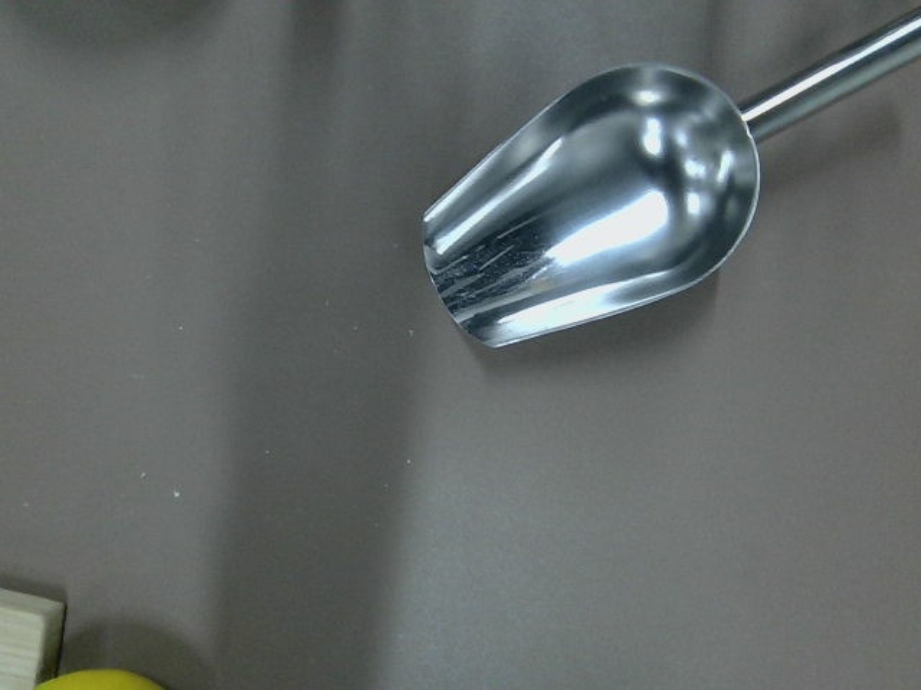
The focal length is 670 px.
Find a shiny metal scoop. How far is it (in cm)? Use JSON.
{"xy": [619, 197], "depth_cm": 29.4}
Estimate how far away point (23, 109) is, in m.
0.333
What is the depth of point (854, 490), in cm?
31.1
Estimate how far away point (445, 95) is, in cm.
31.9
